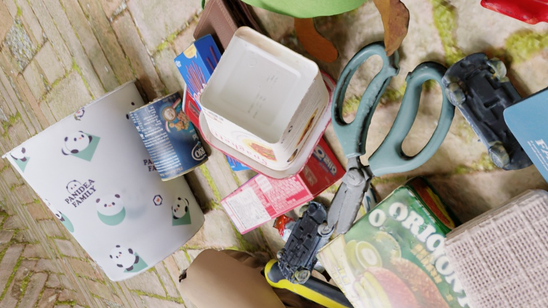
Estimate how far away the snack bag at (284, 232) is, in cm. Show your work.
Edges: (288, 212), (323, 279)
True size ≈ 9.7 cm
Size in pixels = √((323 - 288)² + (279 - 212)²) = 76 px
Focal length ≈ 560 px
Distance from the camera = focal length · true size / size in pixels = 560 · 9.7 / 76 = 71.5 cm
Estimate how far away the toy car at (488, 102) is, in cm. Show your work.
Edges: (464, 56), (522, 168)
True size ≈ 9.1 cm
Size in pixels = √((522 - 464)² + (168 - 56)²) = 126 px
Distance from the camera = focal length · true size / size in pixels = 560 · 9.1 / 126 = 40.4 cm
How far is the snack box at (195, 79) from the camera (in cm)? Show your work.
Edges: (196, 39), (236, 171)
True size ≈ 16.1 cm
Size in pixels = √((236 - 196)² + (171 - 39)²) = 138 px
Distance from the camera = focal length · true size / size in pixels = 560 · 16.1 / 138 = 65.3 cm
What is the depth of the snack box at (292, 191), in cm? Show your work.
Edges: (229, 217), (337, 158)
True size ≈ 14.8 cm
Size in pixels = √((337 - 229)² + (217 - 158)²) = 123 px
Distance from the camera = focal length · true size / size in pixels = 560 · 14.8 / 123 = 67.4 cm
